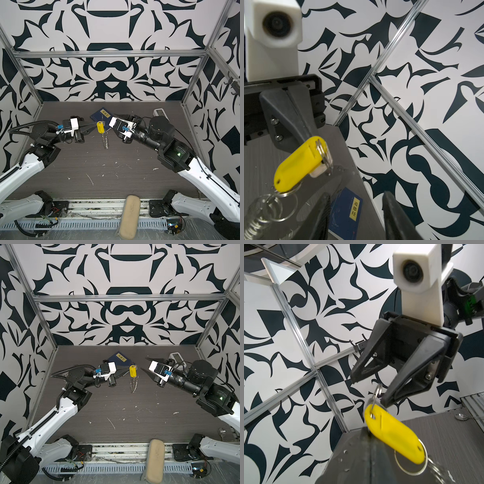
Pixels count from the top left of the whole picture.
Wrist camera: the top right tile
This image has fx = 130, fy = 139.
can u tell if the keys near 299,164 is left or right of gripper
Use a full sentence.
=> For alignment with the keys near 299,164, the direction of travel is left.
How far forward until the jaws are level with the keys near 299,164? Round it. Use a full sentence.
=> The remaining forward travel before the fingers are even with the keys near 299,164 is 0.02 m.
